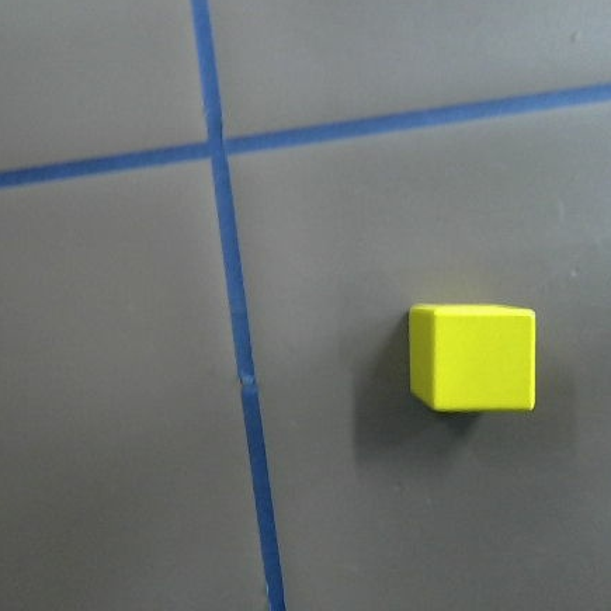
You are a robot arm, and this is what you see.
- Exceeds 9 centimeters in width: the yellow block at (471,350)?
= nope
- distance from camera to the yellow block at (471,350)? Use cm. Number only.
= 31.9
